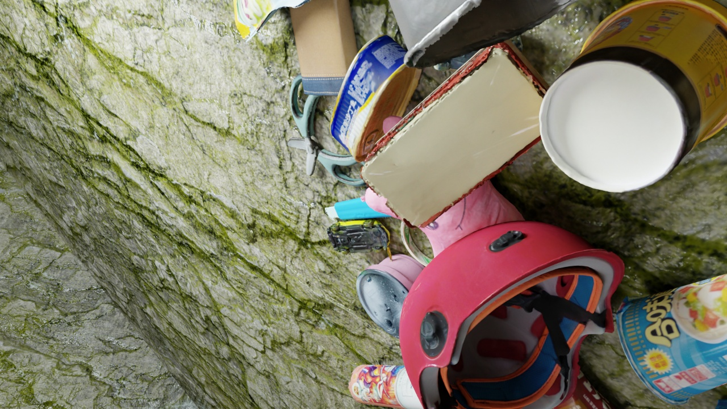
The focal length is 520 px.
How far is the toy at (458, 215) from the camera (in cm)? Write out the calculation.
Opposite edges: (383, 121), (522, 220)
Real size across the line of sight ≈ 18.7 cm
Size in pixels = sqrt((522 - 383)^2 + (220 - 121)^2) = 171 px
Distance from the camera = focal length * real size / size in pixels = 520 * 18.7 / 171 = 56.9 cm
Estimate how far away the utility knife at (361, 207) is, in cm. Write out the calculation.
Opposite edges: (324, 208), (390, 216)
Real size across the line of sight ≈ 9.3 cm
Size in pixels = sqrt((390 - 324)^2 + (216 - 208)^2) = 66 px
Distance from the camera = focal length * real size / size in pixels = 520 * 9.3 / 66 = 73.3 cm
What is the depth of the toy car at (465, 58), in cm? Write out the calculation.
Opposite edges: (434, 69), (521, 40)
Real size across the line of sight ≈ 8.4 cm
Size in pixels = sqrt((521 - 434)^2 + (69 - 40)^2) = 92 px
Distance from the camera = focal length * real size / size in pixels = 520 * 8.4 / 92 = 47.5 cm
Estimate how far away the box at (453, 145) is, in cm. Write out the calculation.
Opposite edges: (384, 198), (537, 72)
Real size across the line of sight ≈ 17.4 cm
Size in pixels = sqrt((537 - 384)^2 + (198 - 72)^2) = 198 px
Distance from the camera = focal length * real size / size in pixels = 520 * 17.4 / 198 = 45.7 cm
